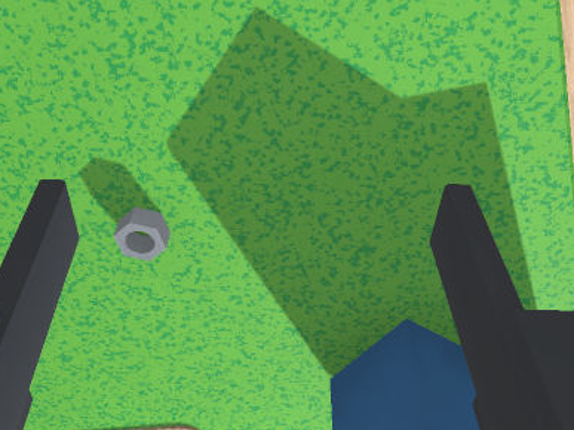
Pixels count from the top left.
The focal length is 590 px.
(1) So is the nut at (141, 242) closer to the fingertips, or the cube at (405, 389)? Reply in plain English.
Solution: That would be the nut.
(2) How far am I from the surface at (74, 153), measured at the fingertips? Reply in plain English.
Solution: The surface at (74, 153) is 0.10 m away.
